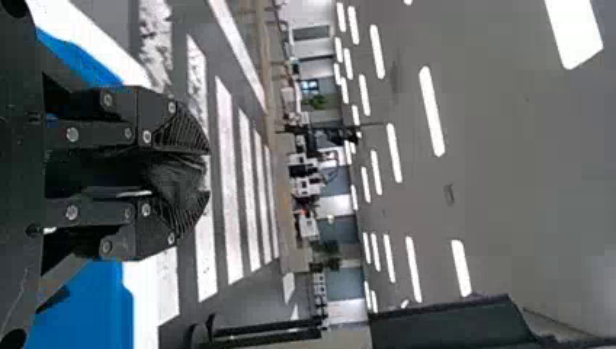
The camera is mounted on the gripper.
**In three-dimensional space, how far apart are pixel (x=146, y=57) and pixel (x=506, y=323) in feet? No need to be exact.**
Roughly 8 feet

**What's the depth of pixel (x=484, y=281) in this frame in feet? No need to be exact.**
Roughly 11 feet

**Pixel (x=535, y=58) is how far from the camera in feet? No need to be exact.**
Roughly 8 feet

**Is pixel (x=599, y=221) nearer to the point the photo was taken from than pixel (x=506, y=323)? Answer yes or no.**
No

**distance camera pixel (x=146, y=57)
Give it in feet. No need to be exact.**
Roughly 7 feet

**What is the distance between the camera and pixel (x=343, y=220) in feet? No need to be exact.**
Roughly 41 feet

**distance from camera to pixel (x=183, y=85) in feet? No need to be exact.**
Roughly 9 feet

**Judging from the image, how far is pixel (x=599, y=221) from pixel (x=484, y=281) in feet? No need to be exact.**
Roughly 6 feet

